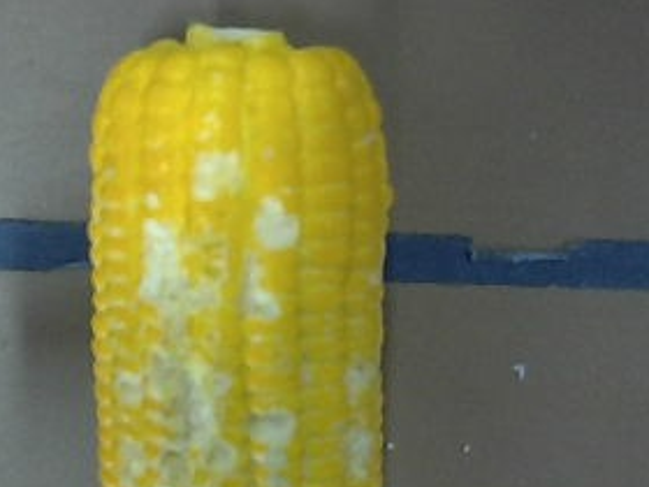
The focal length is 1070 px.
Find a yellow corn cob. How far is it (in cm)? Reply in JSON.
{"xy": [237, 154], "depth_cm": 16.1}
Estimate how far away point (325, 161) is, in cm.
16.5
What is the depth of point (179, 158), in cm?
16.3
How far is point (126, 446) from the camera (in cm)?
17.5
